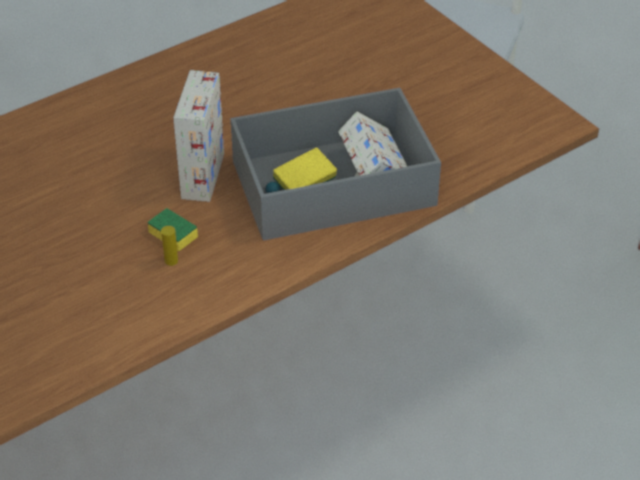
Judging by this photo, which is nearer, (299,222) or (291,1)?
(299,222)

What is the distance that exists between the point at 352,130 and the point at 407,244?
1.060 m

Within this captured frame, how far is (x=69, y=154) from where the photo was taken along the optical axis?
2.931 meters

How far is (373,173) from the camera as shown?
8.876ft

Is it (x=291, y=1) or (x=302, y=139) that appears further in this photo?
(x=291, y=1)

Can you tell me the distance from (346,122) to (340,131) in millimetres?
54

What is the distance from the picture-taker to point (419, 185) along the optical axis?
275.8 cm

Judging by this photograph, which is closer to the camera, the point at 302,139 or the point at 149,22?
the point at 302,139

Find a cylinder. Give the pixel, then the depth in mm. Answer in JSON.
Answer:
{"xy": [169, 245], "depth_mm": 2644}

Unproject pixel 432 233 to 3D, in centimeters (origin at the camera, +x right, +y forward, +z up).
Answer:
(32.8, 389.5, 1.9)

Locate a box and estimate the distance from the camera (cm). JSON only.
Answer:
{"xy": [370, 145], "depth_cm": 278.5}

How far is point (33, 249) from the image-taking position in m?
2.718

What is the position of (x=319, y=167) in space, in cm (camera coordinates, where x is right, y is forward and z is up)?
(-0.1, 282.2, 15.3)

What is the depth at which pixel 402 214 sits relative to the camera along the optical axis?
2794 mm

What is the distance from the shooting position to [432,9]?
3333 millimetres

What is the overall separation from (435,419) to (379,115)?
2.896 ft

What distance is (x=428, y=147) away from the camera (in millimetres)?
2768

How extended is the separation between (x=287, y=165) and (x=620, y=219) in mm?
1475

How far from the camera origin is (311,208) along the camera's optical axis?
8.903 feet
